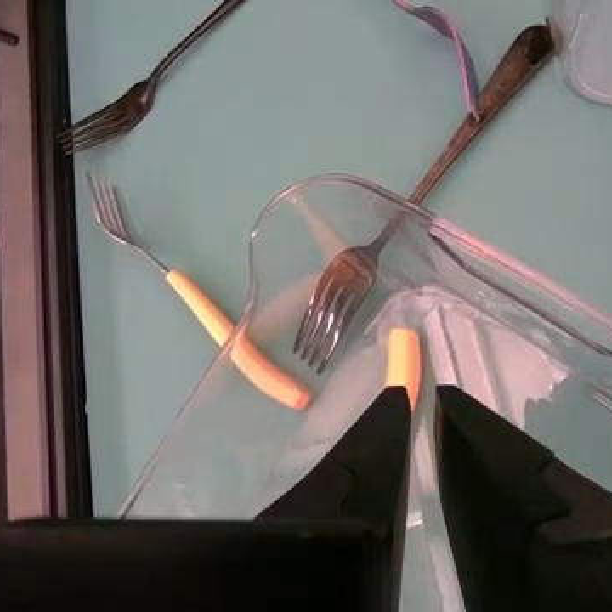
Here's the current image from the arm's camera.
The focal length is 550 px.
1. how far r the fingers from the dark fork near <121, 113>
Right now, the dark fork near <121, 113> is 337 mm from the gripper tips.
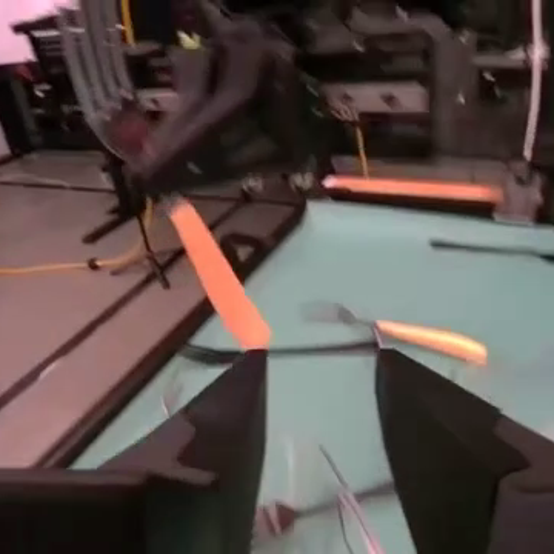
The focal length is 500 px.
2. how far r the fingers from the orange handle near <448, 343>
Right now, the orange handle near <448, 343> is 411 mm from the gripper tips.
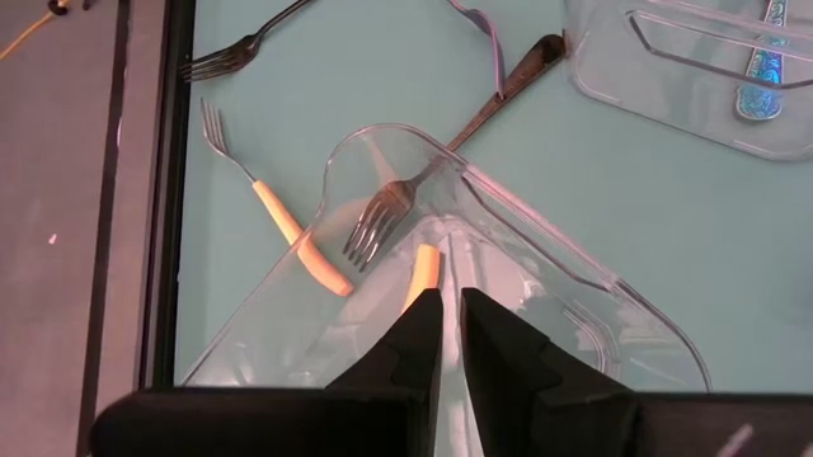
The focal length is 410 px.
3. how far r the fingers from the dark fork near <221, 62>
Right now, the dark fork near <221, 62> is 339 mm from the gripper tips.
